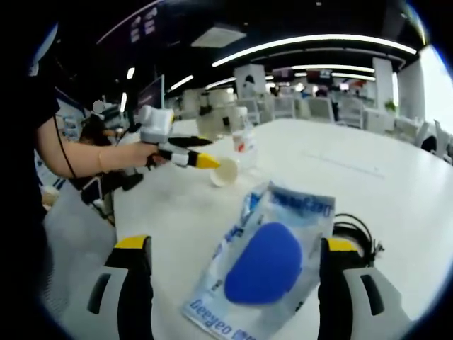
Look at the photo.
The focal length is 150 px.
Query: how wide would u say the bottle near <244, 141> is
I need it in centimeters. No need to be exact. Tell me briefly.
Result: The true width of the bottle near <244, 141> is 6 cm.
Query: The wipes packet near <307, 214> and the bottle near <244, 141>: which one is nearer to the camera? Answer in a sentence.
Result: Measured from the camera, the closer of the wipes packet near <307, 214> and the bottle near <244, 141> is the wipes packet.
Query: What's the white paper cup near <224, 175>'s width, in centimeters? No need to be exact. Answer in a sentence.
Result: The width across the white paper cup near <224, 175> works out to 6 cm.
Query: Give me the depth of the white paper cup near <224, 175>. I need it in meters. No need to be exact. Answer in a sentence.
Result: The range from the camera to the white paper cup near <224, 175> is 0.36 m.
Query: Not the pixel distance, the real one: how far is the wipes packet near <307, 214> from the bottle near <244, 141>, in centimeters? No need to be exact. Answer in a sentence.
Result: The distance separating the wipes packet near <307, 214> and the bottle near <244, 141> is roughly 25 cm.
